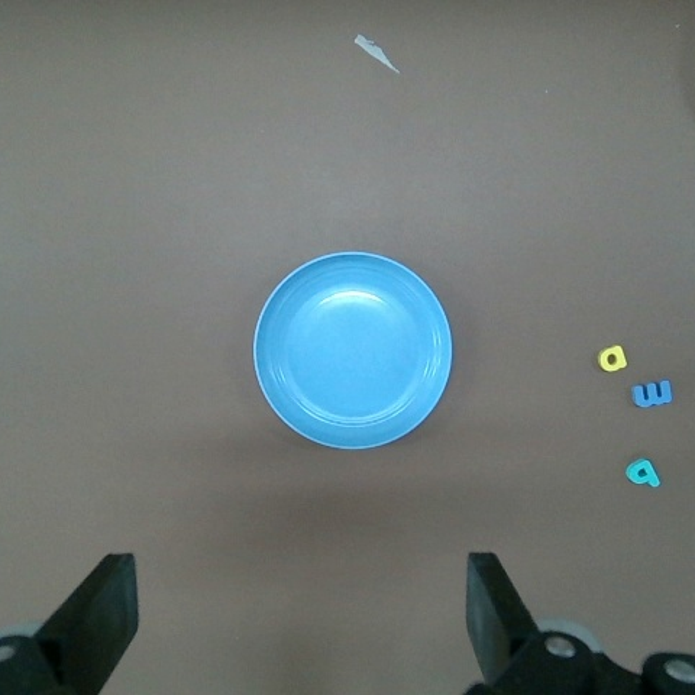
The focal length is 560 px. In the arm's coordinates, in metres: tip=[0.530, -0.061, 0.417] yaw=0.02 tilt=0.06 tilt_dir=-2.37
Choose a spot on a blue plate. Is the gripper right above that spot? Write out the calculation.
Blue plate: at (352, 336)
Going straight down, the gripper lands at: (346, 362)
Gap right in the image: about 0.008 m
Gap up in the image: about 0.026 m
Image right, in the arm's axes = (cos(yaw), sin(yaw)) = (cos(0.02), sin(0.02)) = (1.000, 0.020)
Image up, in the arm's axes = (-sin(yaw), cos(yaw)) = (-0.020, 1.000)
Move = gap right * image right + gap up * image up = 0.008 * (1.000, 0.020) + 0.026 * (-0.020, 1.000) = (0.007, 0.026) m
Target = tip + move = (0.530, -0.061) + (0.007, 0.026) = (0.537, -0.035) m
Length of the move = sqrt(0.007^2 + 0.026^2) = 0.027 m
Lined up (within 0.02 m)? 0.027 >= 0.02, so no
